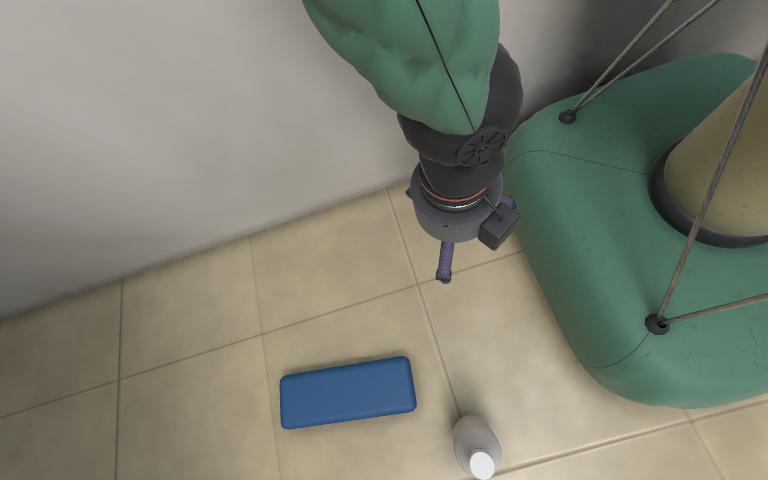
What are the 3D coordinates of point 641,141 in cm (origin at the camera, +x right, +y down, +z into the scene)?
(40.3, -15.4, 51.8)

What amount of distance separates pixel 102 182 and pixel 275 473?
1.991 ft

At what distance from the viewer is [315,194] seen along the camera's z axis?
29.48 inches

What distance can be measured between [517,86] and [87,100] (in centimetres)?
51.5

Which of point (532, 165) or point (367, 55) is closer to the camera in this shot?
point (367, 55)

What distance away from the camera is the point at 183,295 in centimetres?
80.4

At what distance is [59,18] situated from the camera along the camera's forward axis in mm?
337

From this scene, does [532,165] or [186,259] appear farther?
[186,259]

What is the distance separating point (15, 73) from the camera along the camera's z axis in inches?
14.58

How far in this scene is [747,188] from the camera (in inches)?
14.13

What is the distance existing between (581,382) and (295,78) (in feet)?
2.273

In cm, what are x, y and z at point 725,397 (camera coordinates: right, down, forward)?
(42.5, 19.6, 41.3)

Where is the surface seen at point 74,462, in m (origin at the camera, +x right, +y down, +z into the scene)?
(-0.667, 0.480, 0.715)

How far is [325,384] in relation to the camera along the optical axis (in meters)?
0.645

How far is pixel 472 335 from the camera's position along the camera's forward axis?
2.145 feet

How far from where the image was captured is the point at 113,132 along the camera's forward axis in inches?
18.50

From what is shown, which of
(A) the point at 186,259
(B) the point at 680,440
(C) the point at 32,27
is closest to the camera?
(C) the point at 32,27

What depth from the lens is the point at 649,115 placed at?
1.739ft

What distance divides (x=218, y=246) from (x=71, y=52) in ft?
1.715

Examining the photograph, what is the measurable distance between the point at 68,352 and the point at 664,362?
119.8 centimetres

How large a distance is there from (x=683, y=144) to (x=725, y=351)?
266mm

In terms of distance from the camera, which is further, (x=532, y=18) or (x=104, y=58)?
(x=532, y=18)

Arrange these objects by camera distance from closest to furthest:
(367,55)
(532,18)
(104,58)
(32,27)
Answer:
(367,55)
(32,27)
(104,58)
(532,18)
